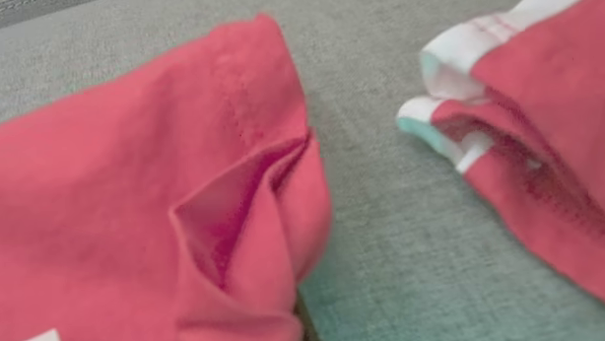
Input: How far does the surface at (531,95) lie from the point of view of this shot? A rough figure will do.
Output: 11 cm
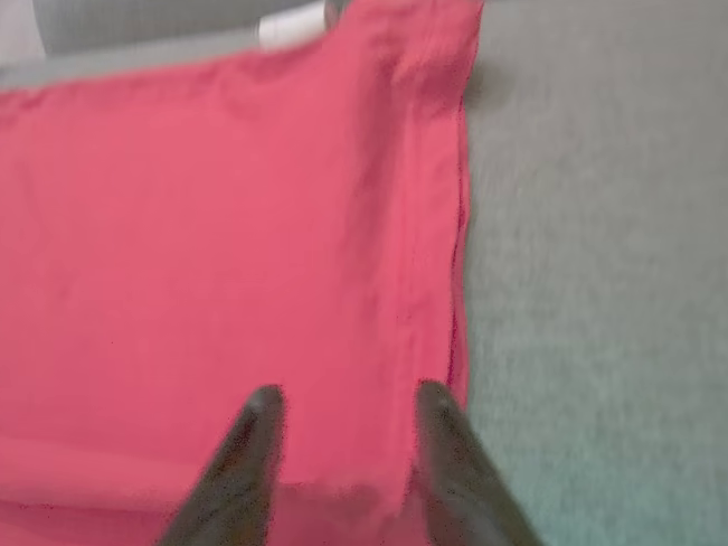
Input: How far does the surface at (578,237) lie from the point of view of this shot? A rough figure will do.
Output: 16 cm
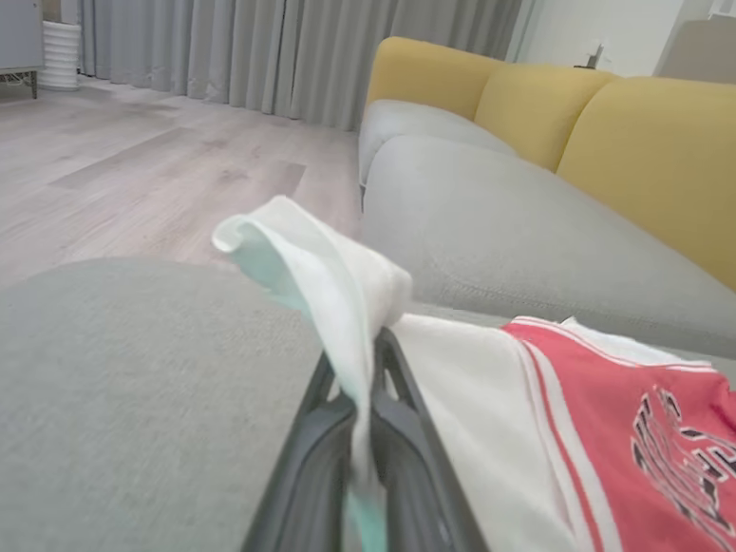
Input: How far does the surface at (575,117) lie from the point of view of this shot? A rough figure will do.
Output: 156 cm
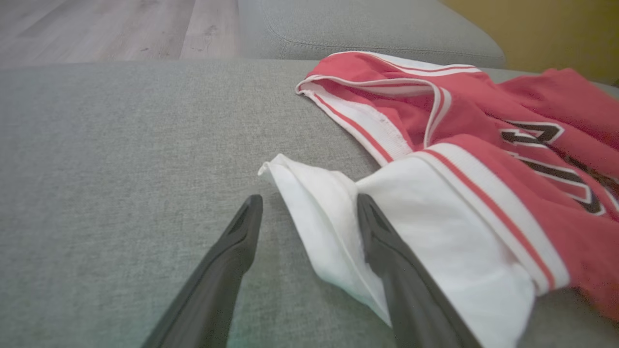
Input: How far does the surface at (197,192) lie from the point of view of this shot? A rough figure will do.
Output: 12 cm
